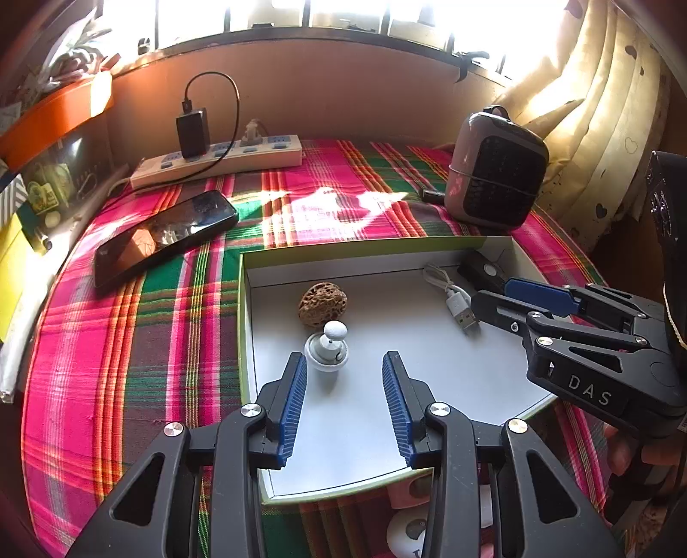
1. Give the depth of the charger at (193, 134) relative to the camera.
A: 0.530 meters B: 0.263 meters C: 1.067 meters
B
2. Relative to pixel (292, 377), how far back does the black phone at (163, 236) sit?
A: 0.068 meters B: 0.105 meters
B
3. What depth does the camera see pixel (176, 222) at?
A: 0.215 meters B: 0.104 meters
A
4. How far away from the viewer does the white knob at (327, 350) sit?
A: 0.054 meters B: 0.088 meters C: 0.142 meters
C
